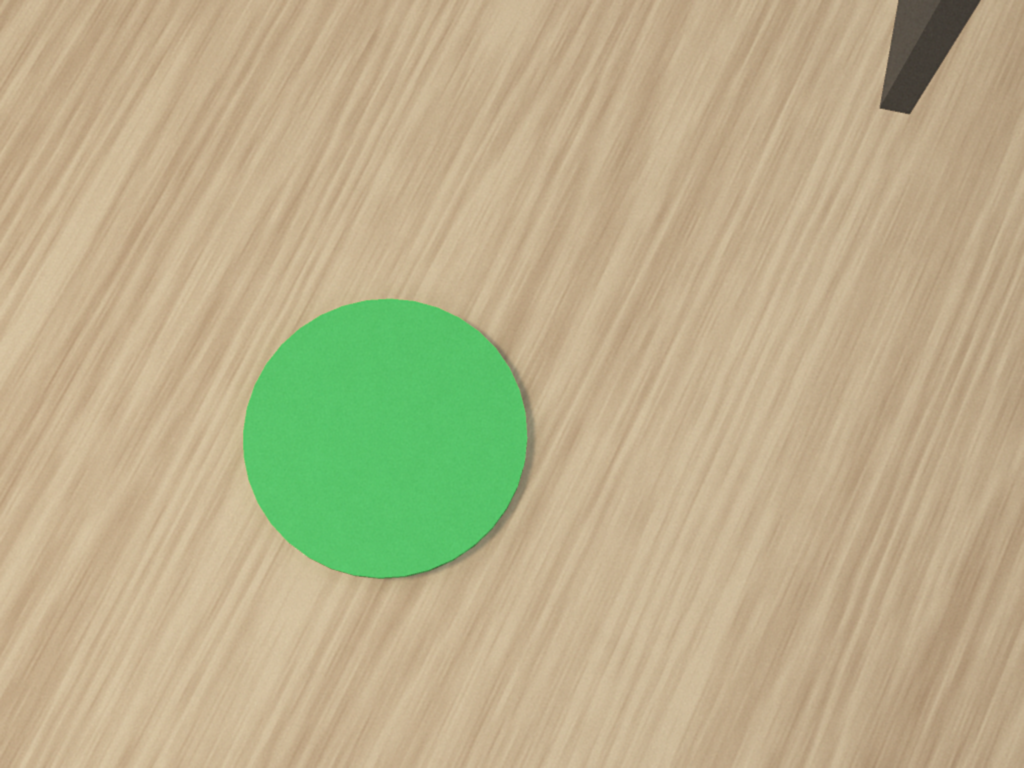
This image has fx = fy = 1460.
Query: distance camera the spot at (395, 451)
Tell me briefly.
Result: That's 44.7 centimeters.
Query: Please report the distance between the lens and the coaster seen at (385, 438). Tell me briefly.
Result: The camera is 44.8 centimeters from the coaster seen at (385, 438).
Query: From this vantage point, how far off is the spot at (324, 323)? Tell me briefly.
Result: I'd say 45.7 centimeters.
